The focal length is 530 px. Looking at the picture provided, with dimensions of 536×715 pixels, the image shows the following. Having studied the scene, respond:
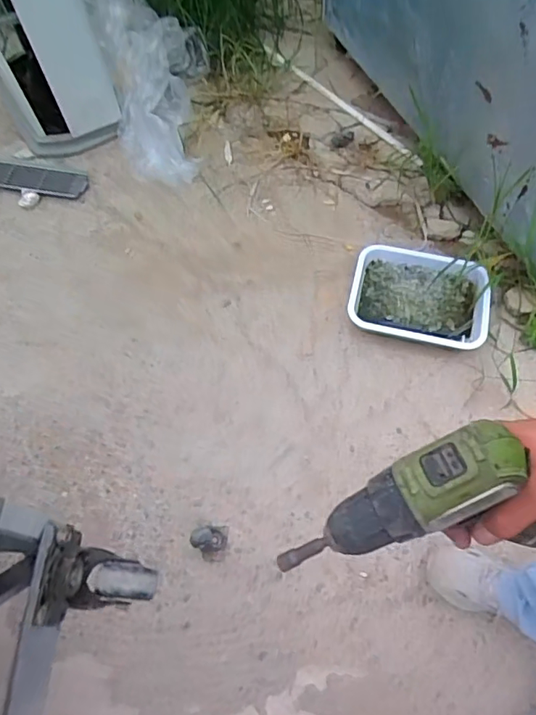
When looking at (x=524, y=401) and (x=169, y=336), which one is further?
(x=169, y=336)

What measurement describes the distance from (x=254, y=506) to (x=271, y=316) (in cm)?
46.0

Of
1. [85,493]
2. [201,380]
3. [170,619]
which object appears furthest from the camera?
[201,380]

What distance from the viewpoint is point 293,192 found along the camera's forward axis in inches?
57.17

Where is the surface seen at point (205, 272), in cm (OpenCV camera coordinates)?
(-16.1, -22.1, 136.5)

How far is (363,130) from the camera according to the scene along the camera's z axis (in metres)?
1.493

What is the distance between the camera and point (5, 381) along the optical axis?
1280 millimetres

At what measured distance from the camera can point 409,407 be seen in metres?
1.182

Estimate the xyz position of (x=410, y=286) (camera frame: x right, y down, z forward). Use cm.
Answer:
(34.3, -17.0, 125.8)

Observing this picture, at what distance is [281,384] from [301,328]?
0.158 meters

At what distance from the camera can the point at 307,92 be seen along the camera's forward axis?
61.32 inches

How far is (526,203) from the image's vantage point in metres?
1.081

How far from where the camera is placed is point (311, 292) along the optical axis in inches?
52.43

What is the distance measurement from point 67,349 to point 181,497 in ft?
1.566

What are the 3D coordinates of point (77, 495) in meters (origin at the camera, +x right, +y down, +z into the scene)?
(-0.402, 0.292, 1.133)

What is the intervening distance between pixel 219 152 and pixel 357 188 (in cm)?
41.2

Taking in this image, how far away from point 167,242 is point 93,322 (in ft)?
0.939

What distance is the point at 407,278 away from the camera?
126.6 cm

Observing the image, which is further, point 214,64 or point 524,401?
point 214,64

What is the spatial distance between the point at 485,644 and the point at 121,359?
96.5 cm

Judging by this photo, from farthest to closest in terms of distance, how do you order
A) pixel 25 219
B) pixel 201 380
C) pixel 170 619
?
pixel 25 219, pixel 201 380, pixel 170 619

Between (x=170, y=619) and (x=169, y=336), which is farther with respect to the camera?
(x=169, y=336)

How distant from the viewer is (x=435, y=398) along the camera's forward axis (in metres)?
1.182
